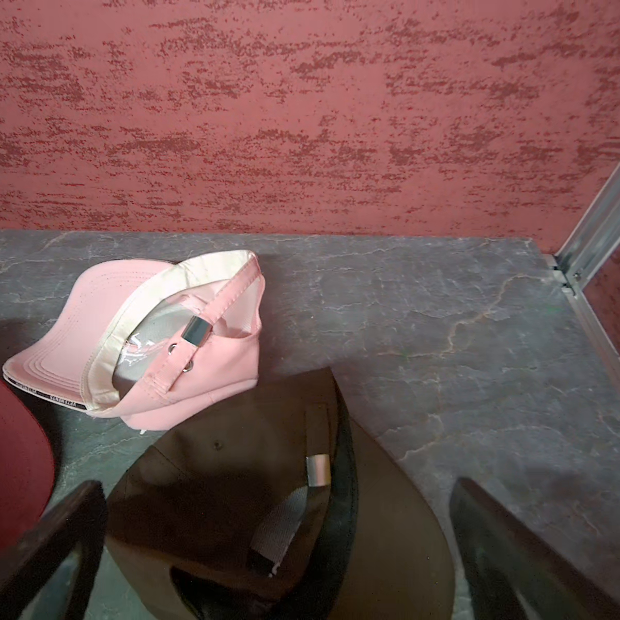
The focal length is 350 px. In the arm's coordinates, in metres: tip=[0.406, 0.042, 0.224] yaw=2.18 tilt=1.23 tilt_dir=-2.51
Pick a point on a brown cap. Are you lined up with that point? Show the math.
Brown cap: at (268, 517)
Spot straight below the gripper: (293, 595)
Error right in the picture ≈ -0.018 m
Error up in the picture ≈ 0.046 m
Picture right, in the arm's axes = (cos(yaw), sin(yaw)) = (cos(2.18), sin(2.18)) = (-0.572, 0.820)
Picture up, in the arm's axes = (-sin(yaw), cos(yaw)) = (-0.820, -0.572)
Move = error right × picture right + error up × picture up = -0.018 × (-0.572, 0.820) + 0.046 × (-0.820, -0.572) = (-0.027, -0.041) m
New position = tip + move = (0.406, 0.042) + (-0.027, -0.041) = (0.379, 0.001) m
Length of the move = √((-0.027)² + (-0.041)²) = 0.049 m
Lined up (within 0.02 m)? 0.049 ≥ 0.02, so no
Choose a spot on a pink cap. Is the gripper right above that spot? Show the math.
Pink cap: at (148, 326)
Spot straight below the gripper: (293, 595)
Error right in the picture ≈ -0.160 m
Error up in the picture ≈ 0.231 m
Picture right, in the arm's axes = (cos(yaw), sin(yaw)) = (cos(2.18), sin(2.18)) = (-0.572, 0.820)
Picture up, in the arm's axes = (-sin(yaw), cos(yaw)) = (-0.820, -0.572)
Move = error right × picture right + error up × picture up = -0.160 × (-0.572, 0.820) + 0.231 × (-0.820, -0.572) = (-0.098, -0.263) m
New position = tip + move = (0.406, 0.042) + (-0.098, -0.263) = (0.308, -0.221) m
Length of the move = √((-0.098)² + (-0.263)²) = 0.281 m
Lined up (within 0.02 m)? 0.281 ≥ 0.02, so no
